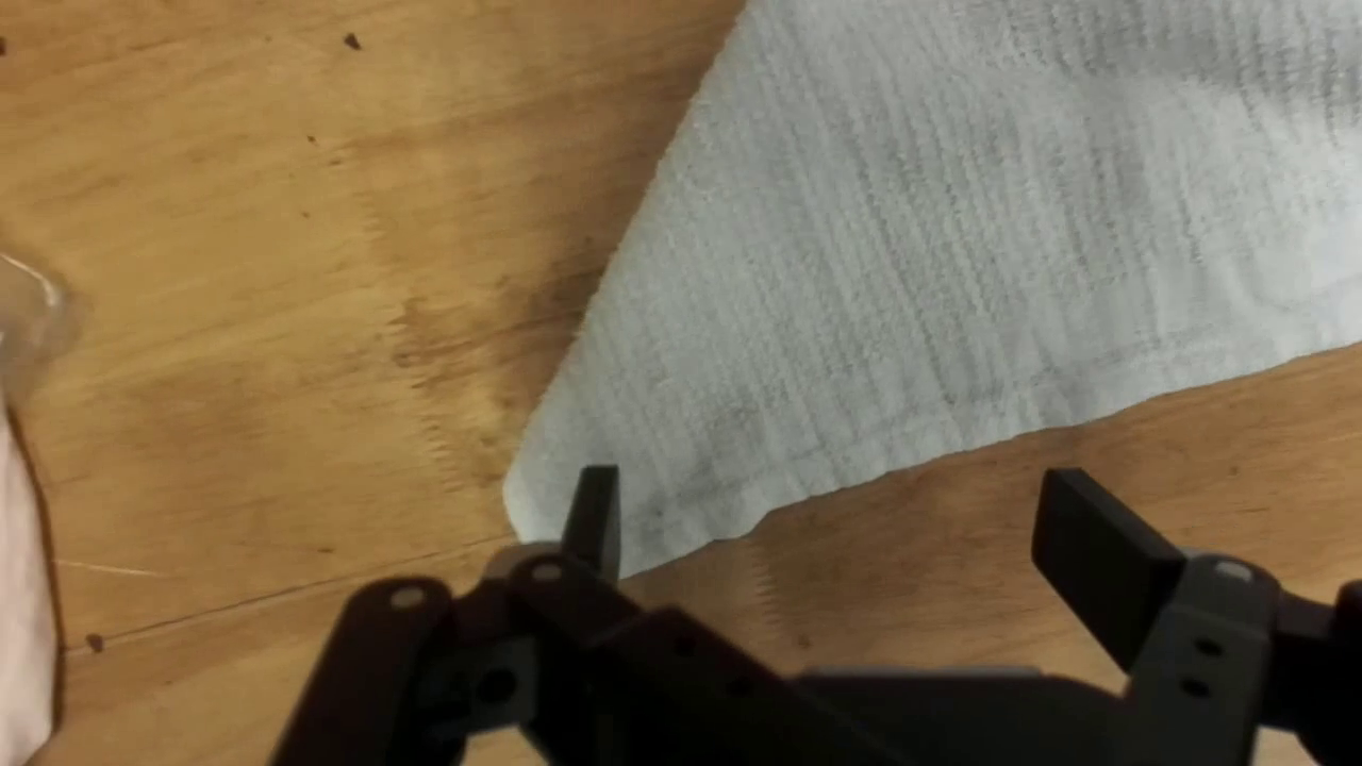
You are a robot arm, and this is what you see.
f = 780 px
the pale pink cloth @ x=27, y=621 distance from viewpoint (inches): 8.8
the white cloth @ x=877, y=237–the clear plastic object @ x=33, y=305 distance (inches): 8.9
